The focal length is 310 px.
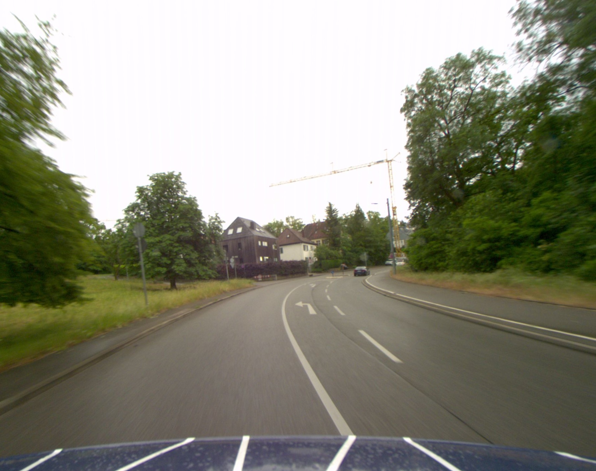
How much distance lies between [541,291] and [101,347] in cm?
1412

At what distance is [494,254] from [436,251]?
12.5 m

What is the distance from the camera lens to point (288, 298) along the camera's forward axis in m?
19.1

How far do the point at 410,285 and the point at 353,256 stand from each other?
191ft

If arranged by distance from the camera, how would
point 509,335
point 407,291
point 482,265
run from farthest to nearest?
point 482,265 → point 407,291 → point 509,335

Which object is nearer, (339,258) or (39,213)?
(39,213)

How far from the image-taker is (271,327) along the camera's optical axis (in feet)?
30.4

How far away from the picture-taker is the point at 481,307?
39.8 ft

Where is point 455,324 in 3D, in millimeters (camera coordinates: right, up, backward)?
(4528, -2682, -9908)

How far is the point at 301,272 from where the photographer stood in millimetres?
56968

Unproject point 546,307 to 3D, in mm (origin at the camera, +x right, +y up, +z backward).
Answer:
(7573, -2324, -10998)

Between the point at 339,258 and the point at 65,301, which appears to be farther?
the point at 339,258

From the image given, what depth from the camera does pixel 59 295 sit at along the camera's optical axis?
24.7 ft

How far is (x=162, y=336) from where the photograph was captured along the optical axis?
319 inches

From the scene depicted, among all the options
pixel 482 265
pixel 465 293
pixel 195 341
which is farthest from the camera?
pixel 482 265

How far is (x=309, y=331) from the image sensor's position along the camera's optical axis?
8.78m

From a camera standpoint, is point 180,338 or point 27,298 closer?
point 180,338

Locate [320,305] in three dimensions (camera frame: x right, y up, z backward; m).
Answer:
(0.97, -3.36, -15.05)

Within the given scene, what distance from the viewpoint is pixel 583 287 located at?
39.2ft

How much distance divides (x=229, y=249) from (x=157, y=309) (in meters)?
45.1

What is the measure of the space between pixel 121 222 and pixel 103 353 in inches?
1070

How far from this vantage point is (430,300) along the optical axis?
15.1 meters

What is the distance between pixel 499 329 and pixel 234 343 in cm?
668
